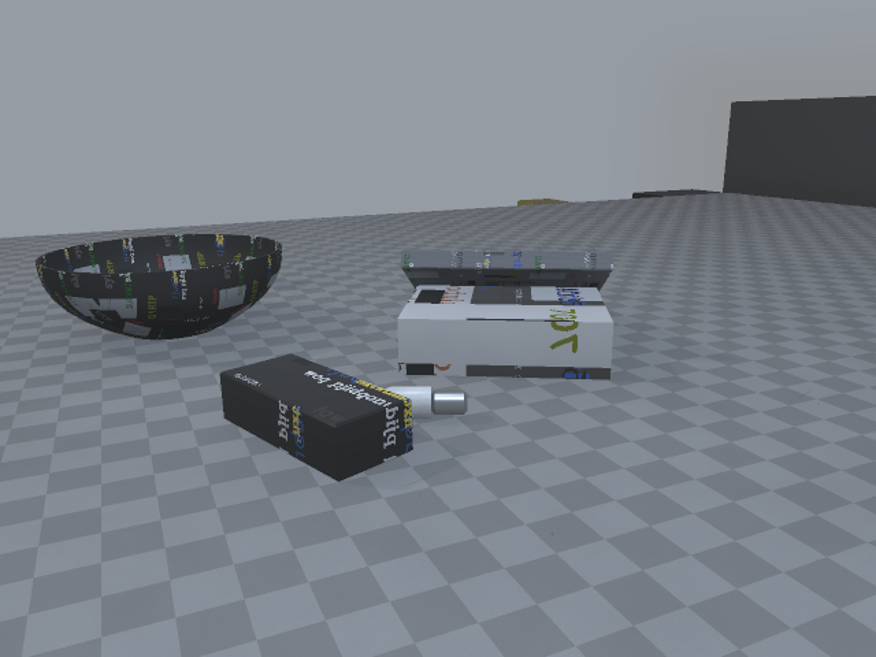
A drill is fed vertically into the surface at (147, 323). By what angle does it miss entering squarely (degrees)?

about 41 degrees

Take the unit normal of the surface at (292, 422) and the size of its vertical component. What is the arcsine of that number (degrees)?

about 0 degrees

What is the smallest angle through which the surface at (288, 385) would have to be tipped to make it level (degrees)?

about 0 degrees

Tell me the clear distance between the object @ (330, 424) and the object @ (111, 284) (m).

about 0.084 metres

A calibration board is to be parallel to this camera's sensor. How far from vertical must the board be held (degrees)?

about 16 degrees

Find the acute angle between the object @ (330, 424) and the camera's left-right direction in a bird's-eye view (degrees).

about 45 degrees

